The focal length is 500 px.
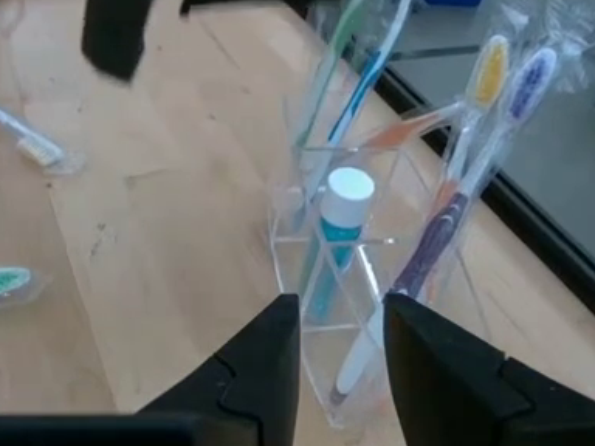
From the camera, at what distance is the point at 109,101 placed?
1.288 ft

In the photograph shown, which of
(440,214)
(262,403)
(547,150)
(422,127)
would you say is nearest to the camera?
(262,403)

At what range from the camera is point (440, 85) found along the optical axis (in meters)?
2.200

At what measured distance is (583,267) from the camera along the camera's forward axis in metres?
0.342

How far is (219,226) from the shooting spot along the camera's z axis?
1.075 feet

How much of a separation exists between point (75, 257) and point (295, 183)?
15.9 centimetres

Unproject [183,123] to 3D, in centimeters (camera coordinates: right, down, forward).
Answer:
(-9.0, -7.8, 39.3)

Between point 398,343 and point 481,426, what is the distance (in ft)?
0.102

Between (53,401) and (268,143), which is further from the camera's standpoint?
(268,143)

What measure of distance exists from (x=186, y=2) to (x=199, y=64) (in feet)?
0.760

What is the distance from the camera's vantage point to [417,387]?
0.084 metres

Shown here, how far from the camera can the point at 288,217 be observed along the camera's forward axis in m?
0.344

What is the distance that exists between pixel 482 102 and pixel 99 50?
15.7 cm

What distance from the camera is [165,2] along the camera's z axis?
0.522 metres

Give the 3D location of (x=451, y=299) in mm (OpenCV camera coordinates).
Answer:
(99, 49, 322)

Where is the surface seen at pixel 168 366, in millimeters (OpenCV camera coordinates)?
(-67, 74, 256)

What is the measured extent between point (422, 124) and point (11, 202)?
9.89 inches

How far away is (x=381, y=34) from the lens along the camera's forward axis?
0.964 ft

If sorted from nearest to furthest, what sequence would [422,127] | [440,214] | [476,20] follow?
[440,214] < [422,127] < [476,20]

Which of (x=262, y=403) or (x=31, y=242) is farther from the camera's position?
(x=31, y=242)

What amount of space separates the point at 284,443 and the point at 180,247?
243 mm

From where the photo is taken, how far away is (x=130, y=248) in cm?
30.1

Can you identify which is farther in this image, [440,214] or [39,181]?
[39,181]
